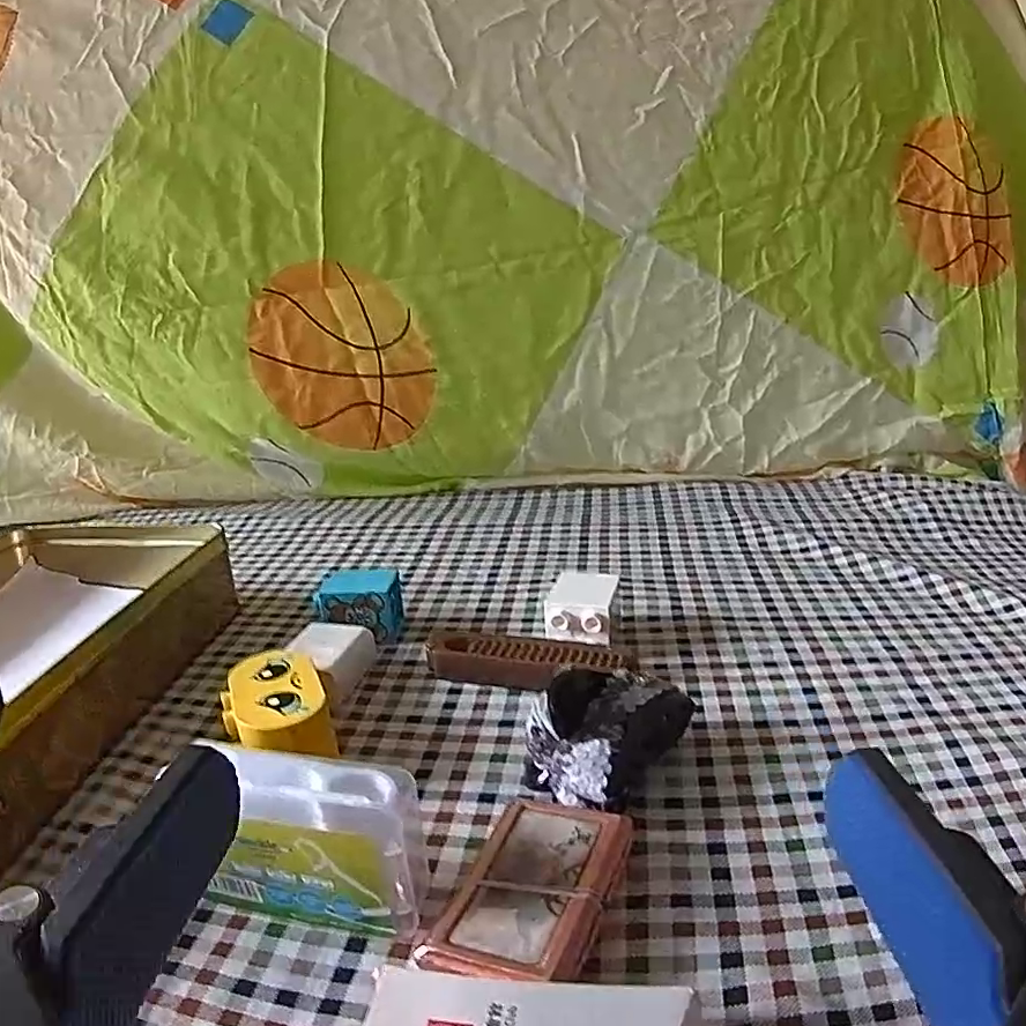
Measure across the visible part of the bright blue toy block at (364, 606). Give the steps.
Real span ≈ 4.8 cm
Opposite edges: (313, 606), (402, 606)
Span in pixels = 402 − 313 = 89 px
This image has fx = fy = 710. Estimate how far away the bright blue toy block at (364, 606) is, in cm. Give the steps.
Distance = focal length × real span / span in pixels = 710 × 4.8 / 89 = 38.3 cm
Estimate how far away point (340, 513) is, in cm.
57.4
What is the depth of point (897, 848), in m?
0.080
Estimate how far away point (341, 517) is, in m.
0.564
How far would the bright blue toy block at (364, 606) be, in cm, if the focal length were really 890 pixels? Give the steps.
Distance = focal length × real span / span in pixels = 890 × 4.8 / 89 = 48.0 cm
